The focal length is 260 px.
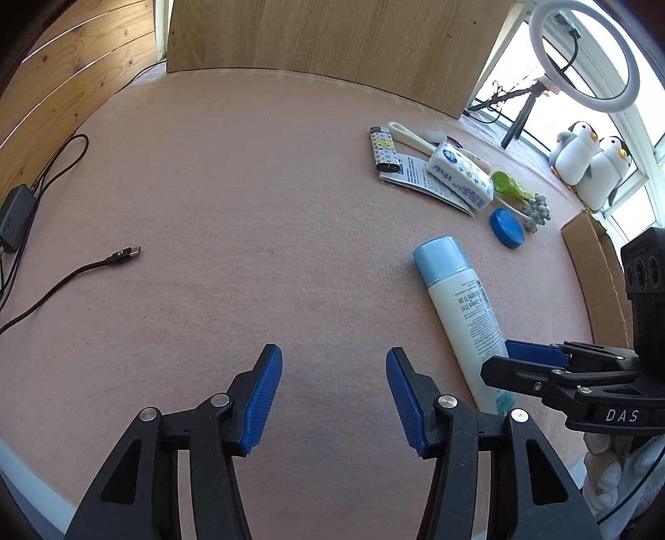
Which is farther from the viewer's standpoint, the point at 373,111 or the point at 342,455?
the point at 373,111

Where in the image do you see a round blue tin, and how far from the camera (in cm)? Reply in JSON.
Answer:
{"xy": [505, 227], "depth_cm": 22.8}

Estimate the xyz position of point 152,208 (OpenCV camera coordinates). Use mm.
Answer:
(-142, -59, 158)

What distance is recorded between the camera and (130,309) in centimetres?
12.6

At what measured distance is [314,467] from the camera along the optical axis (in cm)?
11.8

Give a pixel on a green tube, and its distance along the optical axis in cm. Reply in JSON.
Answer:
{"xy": [509, 187], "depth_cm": 23.3}

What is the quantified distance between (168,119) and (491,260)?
385 mm

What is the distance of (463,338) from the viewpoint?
0.15 meters

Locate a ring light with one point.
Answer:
(582, 54)

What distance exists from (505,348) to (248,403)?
0.565 feet

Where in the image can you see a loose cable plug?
(123,256)

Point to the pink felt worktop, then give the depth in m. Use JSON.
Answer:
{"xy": [249, 208], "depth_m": 0.177}

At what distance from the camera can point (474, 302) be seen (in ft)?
0.51

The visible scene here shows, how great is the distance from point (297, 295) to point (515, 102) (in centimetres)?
73.2

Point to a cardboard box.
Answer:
(599,266)

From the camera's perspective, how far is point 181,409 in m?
0.11

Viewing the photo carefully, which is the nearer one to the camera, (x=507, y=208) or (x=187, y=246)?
(x=187, y=246)

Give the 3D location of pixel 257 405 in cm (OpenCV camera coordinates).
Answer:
(-2.7, 4.3, 8.0)

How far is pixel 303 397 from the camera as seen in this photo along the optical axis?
0.13m

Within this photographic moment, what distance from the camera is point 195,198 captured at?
6.70 inches

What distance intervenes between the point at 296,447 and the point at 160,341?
0.10 metres

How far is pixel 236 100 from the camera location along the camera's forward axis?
0.24 meters

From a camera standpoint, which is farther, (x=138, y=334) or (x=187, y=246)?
(x=187, y=246)
